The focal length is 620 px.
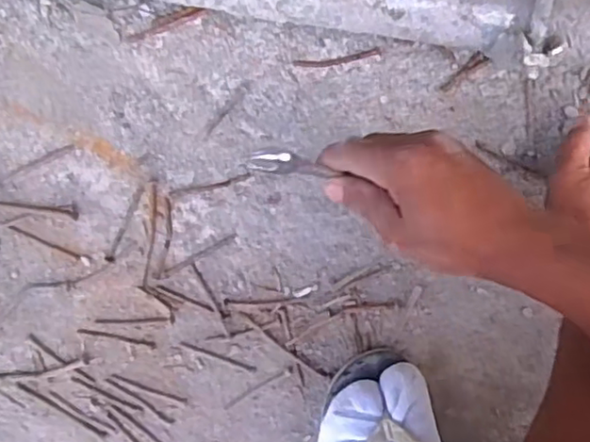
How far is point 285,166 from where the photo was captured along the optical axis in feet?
1.265

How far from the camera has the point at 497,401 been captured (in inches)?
22.00

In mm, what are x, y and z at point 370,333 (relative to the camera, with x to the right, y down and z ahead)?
(66, 99, 556)

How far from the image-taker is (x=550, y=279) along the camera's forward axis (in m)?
0.329

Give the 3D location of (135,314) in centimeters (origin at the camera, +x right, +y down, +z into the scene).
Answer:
(-14.9, 8.5, 57.2)

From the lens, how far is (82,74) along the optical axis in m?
0.537

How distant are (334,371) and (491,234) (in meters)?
0.266

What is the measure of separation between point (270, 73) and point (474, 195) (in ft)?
0.794

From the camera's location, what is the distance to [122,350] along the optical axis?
22.64 inches

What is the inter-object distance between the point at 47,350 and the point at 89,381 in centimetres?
5.0

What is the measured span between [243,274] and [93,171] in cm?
16.3

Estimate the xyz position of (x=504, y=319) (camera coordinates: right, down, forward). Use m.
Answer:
(0.181, 0.084, 0.546)

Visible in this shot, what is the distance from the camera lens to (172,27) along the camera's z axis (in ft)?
1.711

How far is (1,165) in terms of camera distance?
55.5 cm

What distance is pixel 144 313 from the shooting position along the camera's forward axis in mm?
571

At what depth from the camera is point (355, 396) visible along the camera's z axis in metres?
0.537
